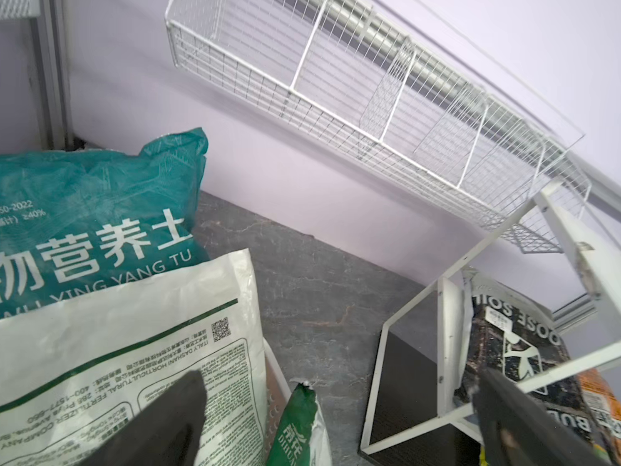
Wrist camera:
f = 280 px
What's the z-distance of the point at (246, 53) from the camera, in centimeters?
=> About 42.6 centimeters
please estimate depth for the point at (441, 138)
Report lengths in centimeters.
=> About 46.3 centimeters
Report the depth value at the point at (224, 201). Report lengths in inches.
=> About 22.6 inches
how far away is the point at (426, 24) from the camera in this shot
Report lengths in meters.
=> About 0.357 meters
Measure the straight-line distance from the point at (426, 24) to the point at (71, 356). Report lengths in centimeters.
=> About 47.3 centimeters
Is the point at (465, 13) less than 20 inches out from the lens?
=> Yes
